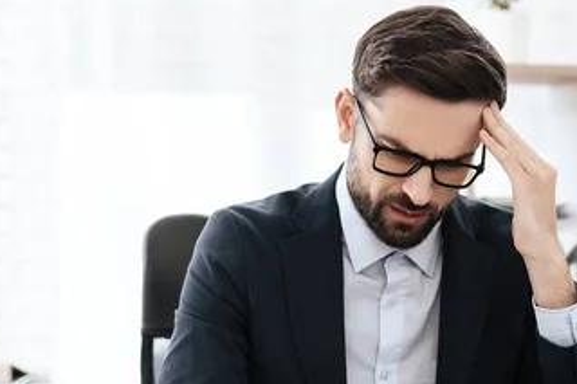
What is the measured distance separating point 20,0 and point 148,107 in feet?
1.20

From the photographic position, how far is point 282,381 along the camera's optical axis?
1716 millimetres

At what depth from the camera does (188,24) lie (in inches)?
123

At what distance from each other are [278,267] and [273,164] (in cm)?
142

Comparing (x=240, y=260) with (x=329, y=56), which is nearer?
(x=240, y=260)

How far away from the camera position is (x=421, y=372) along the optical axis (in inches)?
69.9

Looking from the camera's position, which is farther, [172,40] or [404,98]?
[172,40]

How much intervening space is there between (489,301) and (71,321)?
152 centimetres

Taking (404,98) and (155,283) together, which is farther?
(155,283)

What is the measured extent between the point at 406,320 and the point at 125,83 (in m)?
1.48

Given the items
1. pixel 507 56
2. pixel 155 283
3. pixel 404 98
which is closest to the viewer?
pixel 404 98

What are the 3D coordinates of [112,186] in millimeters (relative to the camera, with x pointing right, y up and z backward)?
(-401, 12, -3083)

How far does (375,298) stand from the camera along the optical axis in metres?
1.79

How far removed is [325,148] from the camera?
318 centimetres

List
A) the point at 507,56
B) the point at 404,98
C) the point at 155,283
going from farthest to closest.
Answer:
the point at 507,56 > the point at 155,283 > the point at 404,98

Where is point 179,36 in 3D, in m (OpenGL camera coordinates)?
(-0.25, 0.36, -3.13)

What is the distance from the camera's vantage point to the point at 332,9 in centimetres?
320

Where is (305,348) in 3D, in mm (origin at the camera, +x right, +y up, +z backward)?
(22, -201, -1705)

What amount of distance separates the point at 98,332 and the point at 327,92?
0.77 meters

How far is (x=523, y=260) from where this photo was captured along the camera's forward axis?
5.83 ft

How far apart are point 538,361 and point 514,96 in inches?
62.2

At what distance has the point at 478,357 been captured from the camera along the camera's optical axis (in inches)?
68.7

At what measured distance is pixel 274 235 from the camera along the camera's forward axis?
69.7 inches
